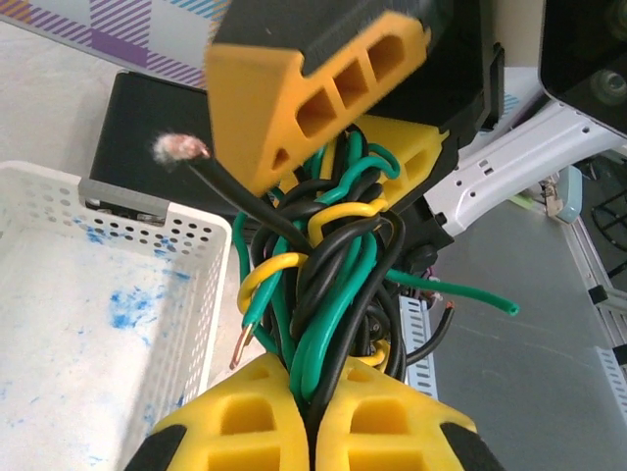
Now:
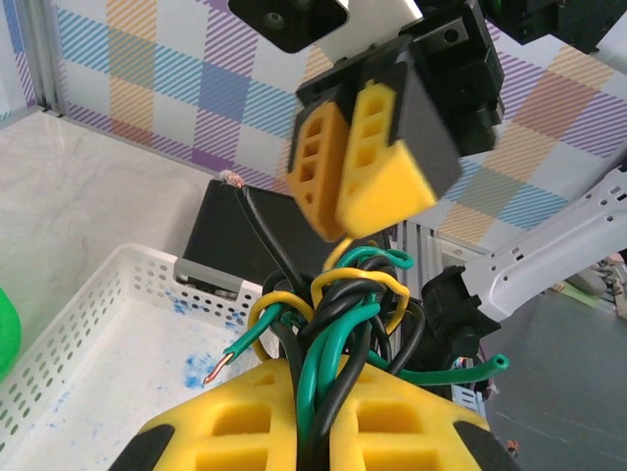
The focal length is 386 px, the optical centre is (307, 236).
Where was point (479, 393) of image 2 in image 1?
[424, 302]
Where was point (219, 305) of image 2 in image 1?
[144, 232]
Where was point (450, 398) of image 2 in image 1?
[397, 310]
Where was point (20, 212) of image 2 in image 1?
out of view
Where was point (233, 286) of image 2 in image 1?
[158, 210]
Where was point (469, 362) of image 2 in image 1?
[417, 273]
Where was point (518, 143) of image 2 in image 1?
hidden
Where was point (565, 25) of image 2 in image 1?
moved
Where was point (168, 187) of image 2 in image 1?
[63, 83]
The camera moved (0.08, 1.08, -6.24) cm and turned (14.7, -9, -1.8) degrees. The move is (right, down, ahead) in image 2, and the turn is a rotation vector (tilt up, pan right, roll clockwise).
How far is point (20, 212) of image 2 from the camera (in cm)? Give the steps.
Same point in image 1: out of view, so can't triangulate
Depth: about 52.4 cm
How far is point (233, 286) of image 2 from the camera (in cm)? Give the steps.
Same point in image 1: (158, 210)
Lens distortion: small
Without the rotation = (158, 210) rotated by (-14.7, 9, 1.8) degrees = (222, 305)
Shift in y = 305 - 286 = 19 px
Pixels from centre = 305 - 236 = 69 px
Depth = (focal length * move down - pixels from centre * move ahead) / shift = (386 * 1.08 - 69 * (-6.24)) / 19 = (416.88 - (-430.56)) / 19 = 847.44 / 19 = 44.6 cm
